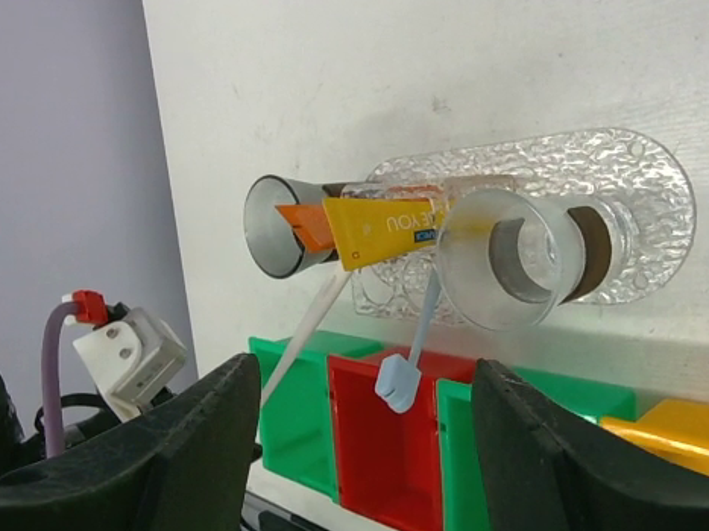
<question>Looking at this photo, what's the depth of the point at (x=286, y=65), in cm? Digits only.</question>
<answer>61.8</answer>
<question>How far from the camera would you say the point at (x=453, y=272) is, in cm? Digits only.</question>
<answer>36.4</answer>
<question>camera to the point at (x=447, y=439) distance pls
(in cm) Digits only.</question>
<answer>41.7</answer>
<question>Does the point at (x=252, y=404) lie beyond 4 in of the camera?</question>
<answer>Yes</answer>
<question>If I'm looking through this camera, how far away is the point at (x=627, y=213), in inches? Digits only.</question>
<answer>15.0</answer>
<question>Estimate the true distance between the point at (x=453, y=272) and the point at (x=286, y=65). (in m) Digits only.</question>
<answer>0.351</answer>
